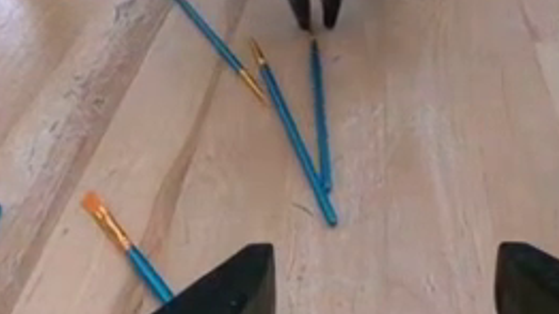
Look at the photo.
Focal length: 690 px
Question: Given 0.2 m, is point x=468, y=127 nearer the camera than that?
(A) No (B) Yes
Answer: A

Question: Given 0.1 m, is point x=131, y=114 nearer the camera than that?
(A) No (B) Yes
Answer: A

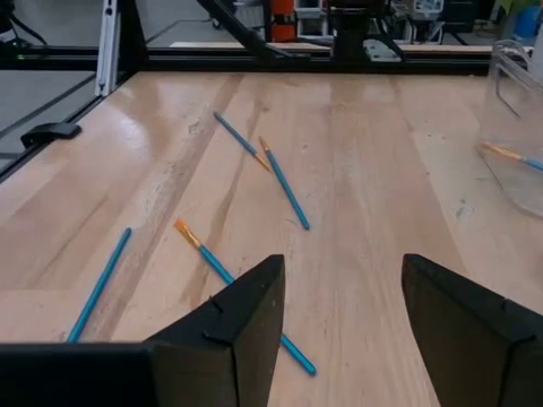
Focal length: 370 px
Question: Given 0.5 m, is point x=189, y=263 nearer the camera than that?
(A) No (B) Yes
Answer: B

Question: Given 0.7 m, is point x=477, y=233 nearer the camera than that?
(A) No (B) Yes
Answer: B

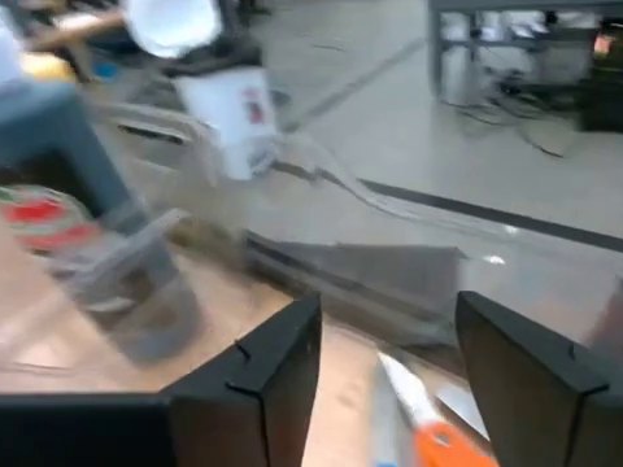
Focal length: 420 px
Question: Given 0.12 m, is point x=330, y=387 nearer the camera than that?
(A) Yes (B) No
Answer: B

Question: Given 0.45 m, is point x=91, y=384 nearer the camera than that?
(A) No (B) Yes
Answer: B

